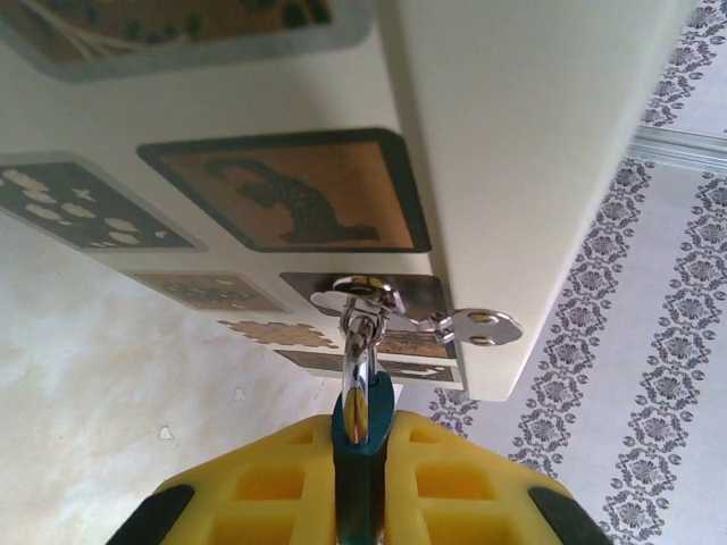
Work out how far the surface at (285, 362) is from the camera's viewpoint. That's 28.9 cm.
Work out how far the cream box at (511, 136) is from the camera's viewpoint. That's 4.0 cm.
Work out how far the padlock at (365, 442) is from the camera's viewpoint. That's 7.4 cm.
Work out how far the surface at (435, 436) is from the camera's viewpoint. That's 8.0 cm.
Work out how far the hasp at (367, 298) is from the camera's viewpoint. That's 7.9 cm.
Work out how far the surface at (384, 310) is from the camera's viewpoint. That's 8.2 cm.
